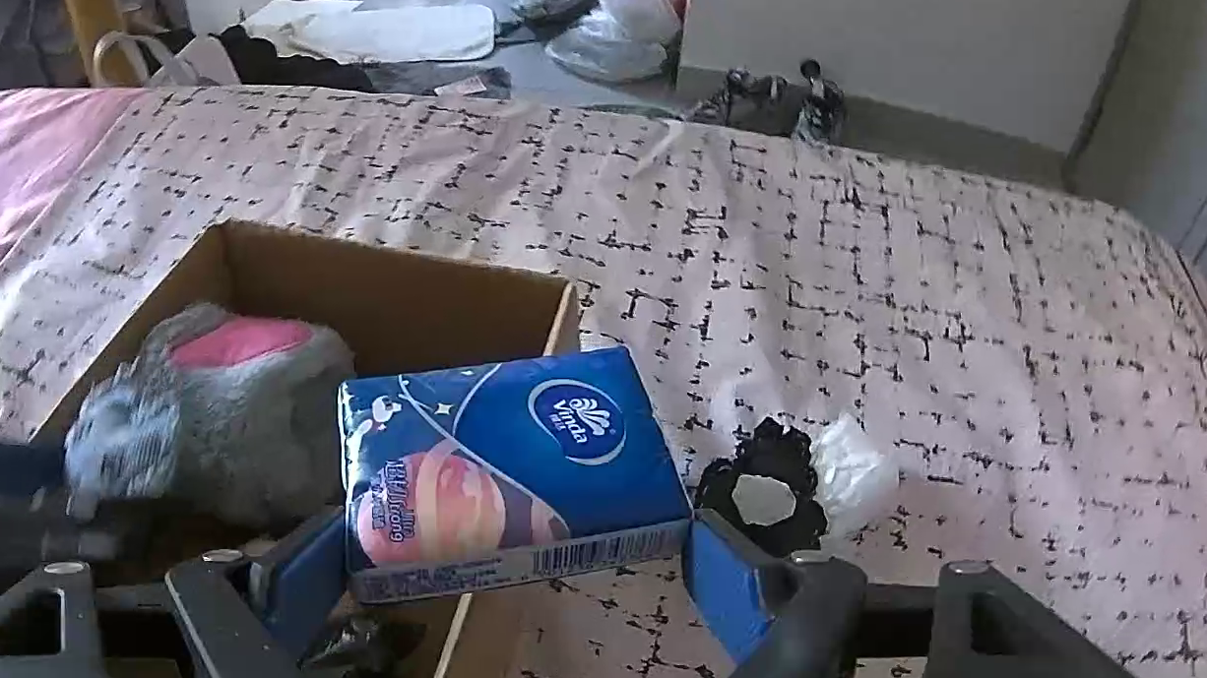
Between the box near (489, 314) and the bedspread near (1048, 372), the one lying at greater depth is the bedspread.
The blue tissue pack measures 63 millimetres across.
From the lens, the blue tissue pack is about 136 millimetres away.
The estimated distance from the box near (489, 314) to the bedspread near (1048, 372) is 319 millimetres.
